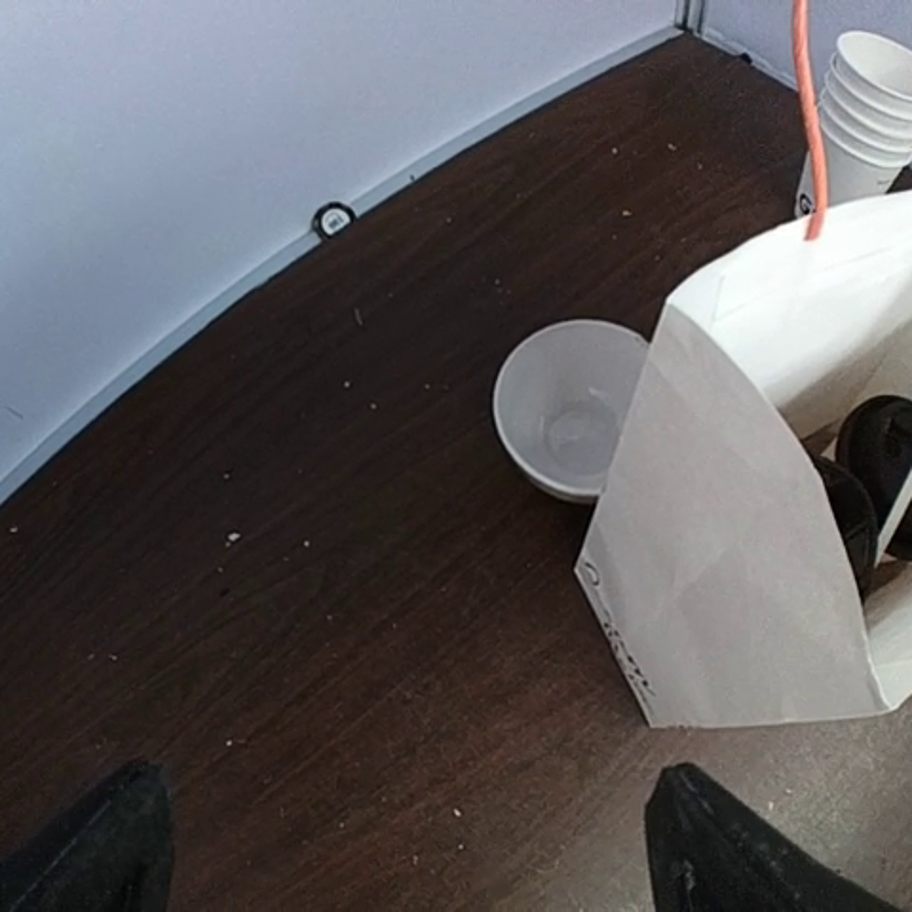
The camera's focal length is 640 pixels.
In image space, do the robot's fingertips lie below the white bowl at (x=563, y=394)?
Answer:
yes
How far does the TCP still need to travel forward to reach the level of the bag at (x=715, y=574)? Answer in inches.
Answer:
3.7 inches
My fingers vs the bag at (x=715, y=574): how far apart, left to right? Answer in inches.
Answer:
right by 3.8 inches
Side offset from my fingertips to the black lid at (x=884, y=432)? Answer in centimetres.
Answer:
right by 23.1 centimetres
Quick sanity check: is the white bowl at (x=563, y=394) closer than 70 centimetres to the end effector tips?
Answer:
yes
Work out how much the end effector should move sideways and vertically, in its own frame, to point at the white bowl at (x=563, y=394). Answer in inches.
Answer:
right by 3.9 inches, then down by 1.3 inches
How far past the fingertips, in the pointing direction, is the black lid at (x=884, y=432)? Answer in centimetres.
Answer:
17.7 centimetres
